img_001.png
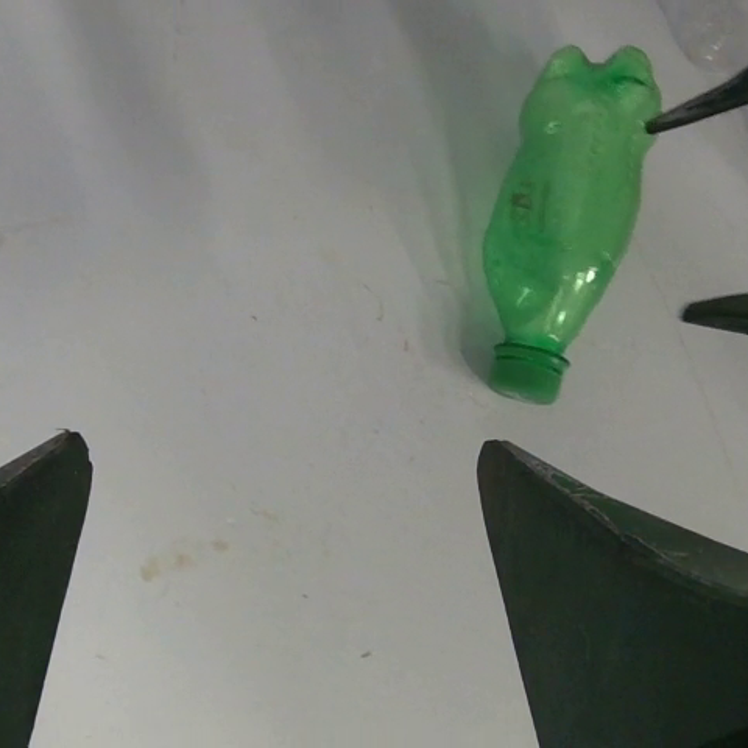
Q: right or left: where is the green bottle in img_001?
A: right
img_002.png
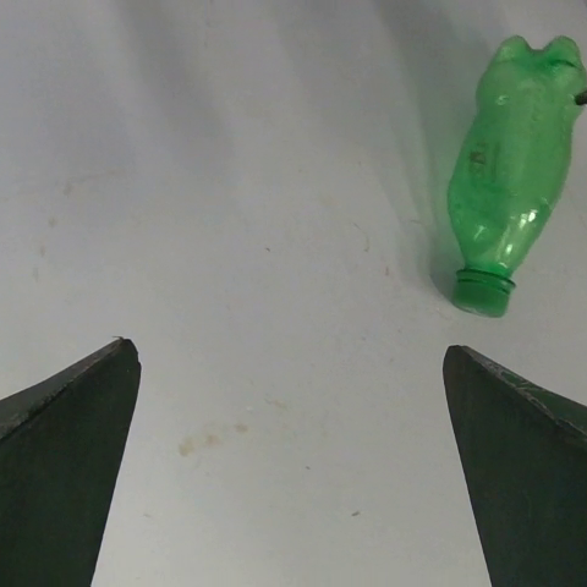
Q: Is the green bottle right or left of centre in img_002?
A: right
